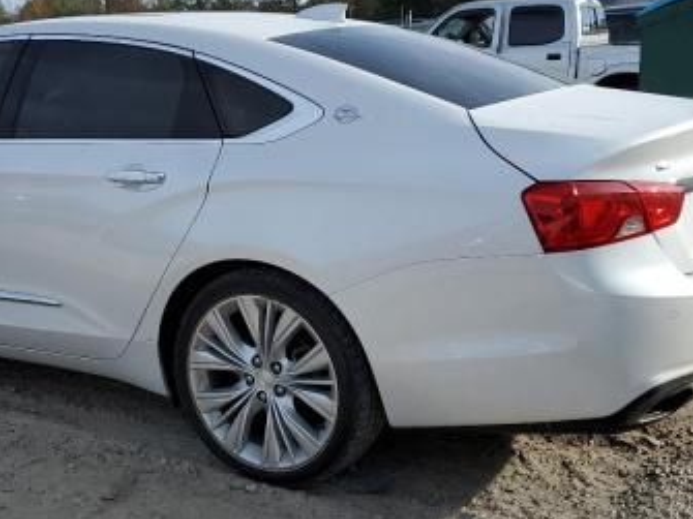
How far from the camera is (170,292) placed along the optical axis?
3.78 meters

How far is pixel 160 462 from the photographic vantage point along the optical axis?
3.96m

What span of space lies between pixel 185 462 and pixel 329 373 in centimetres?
76

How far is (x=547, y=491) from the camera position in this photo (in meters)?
3.75

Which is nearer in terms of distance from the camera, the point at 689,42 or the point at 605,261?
the point at 605,261

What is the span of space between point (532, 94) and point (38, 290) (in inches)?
76.3

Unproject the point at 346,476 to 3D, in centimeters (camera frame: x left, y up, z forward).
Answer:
(0, -75, 384)

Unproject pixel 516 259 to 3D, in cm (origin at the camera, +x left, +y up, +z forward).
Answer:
(-48, 0, 321)

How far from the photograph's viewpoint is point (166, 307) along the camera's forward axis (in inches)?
150

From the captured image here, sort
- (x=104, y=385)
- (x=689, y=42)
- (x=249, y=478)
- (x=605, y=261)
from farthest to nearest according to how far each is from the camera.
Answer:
(x=689, y=42) > (x=104, y=385) > (x=249, y=478) > (x=605, y=261)

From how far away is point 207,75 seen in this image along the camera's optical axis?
3.86 m

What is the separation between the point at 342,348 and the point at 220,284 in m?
0.50

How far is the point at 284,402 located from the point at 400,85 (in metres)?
1.11

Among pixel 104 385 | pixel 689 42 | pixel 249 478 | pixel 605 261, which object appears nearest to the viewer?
pixel 605 261

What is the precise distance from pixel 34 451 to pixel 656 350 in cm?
223

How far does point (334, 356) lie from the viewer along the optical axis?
11.5ft

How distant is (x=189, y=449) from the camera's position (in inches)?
160

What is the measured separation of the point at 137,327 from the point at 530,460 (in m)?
1.46

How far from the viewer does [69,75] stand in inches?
165

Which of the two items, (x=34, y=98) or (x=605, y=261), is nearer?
(x=605, y=261)

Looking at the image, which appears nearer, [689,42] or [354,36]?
[354,36]

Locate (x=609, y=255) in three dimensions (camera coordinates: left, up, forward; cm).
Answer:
(-73, 1, 321)

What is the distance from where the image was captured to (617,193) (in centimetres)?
323
